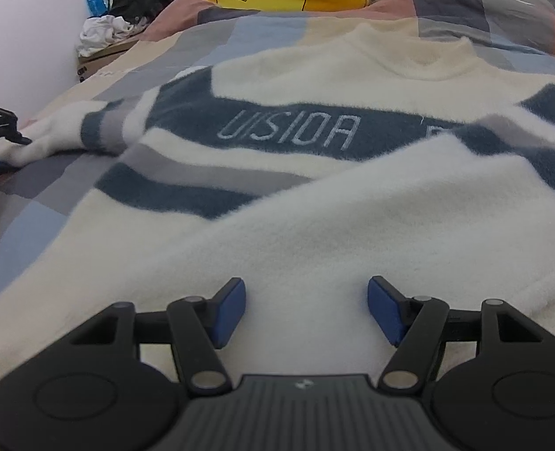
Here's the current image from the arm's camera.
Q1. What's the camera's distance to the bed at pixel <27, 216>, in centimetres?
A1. 29.4 centimetres.

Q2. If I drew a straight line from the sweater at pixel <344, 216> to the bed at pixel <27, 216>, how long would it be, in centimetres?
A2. 34.6 centimetres.

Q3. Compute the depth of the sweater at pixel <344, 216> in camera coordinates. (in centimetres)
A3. 17.1 centimetres.

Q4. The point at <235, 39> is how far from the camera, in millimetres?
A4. 624 millimetres.

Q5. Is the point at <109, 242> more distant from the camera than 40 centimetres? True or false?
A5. False.

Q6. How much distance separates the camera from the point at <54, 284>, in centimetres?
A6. 19.6 centimetres.

